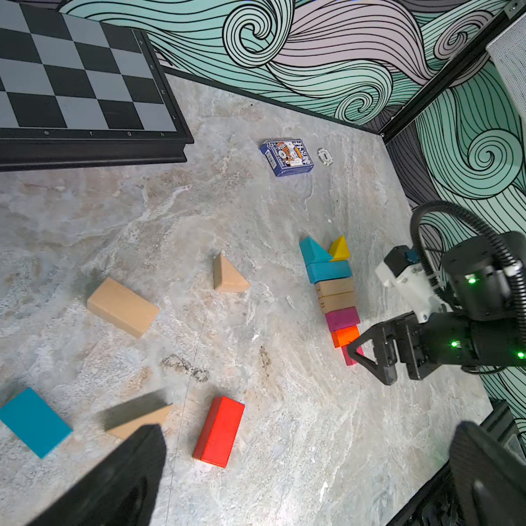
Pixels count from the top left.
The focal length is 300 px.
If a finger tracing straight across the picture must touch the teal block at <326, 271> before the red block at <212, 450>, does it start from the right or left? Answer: right
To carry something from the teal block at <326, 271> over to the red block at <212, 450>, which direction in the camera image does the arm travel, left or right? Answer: left
